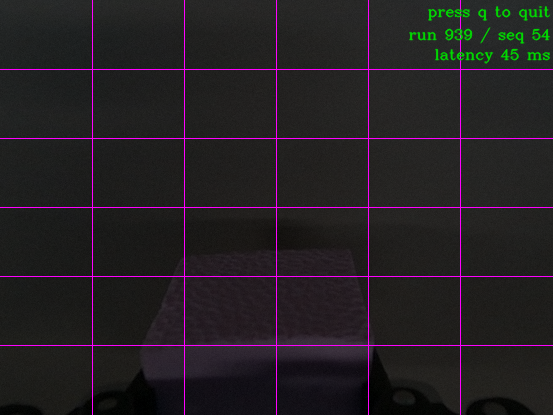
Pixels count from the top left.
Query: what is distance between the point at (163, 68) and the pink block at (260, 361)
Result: 12.4 cm.
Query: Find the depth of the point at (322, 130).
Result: 19.8 cm.
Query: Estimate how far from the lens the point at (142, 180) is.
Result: 21.2 cm.
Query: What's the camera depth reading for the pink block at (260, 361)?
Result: 12.4 cm.
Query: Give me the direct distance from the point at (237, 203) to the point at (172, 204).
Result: 2.8 cm.
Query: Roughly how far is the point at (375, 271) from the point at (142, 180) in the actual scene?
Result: 10.9 cm.
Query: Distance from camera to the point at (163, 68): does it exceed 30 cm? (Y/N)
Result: N.
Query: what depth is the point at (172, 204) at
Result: 21.5 cm.
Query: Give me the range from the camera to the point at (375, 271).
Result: 21.9 cm.
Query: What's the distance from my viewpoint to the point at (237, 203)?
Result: 21.3 cm.
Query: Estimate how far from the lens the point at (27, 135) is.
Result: 20.9 cm.
